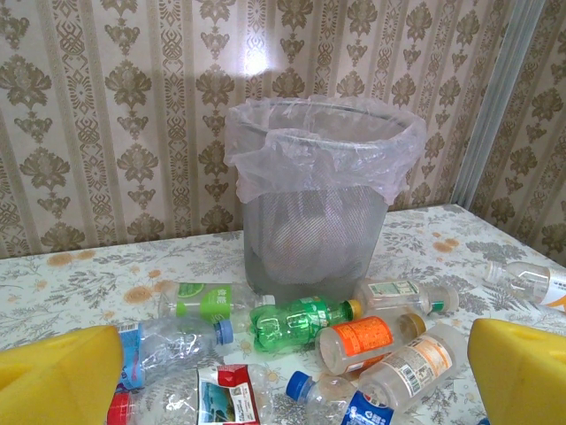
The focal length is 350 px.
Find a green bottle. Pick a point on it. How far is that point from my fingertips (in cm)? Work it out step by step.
Where the fingertips would meet: at (292, 339), depth ≈ 9.4 cm
Green bottle: at (292, 325), depth ≈ 45.4 cm
Forward = object depth - fingertip depth = 45.4 - 9.4 = 36.0 cm
Right of the fingertips ≈ 0.6 cm
Down from the fingertips ≈ 11.4 cm
Total distance = sqrt(forward^2 + right^2 + down^2) = sqrt(36.0^2 + 0.6^2 + 11.4^2) = 37.8 cm
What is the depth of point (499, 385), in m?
0.08
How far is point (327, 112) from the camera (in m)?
0.61
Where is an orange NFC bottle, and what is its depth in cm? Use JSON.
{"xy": [350, 345], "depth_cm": 41.6}
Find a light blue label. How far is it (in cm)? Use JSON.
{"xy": [363, 412], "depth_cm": 34.2}
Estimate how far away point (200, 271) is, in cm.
61.0
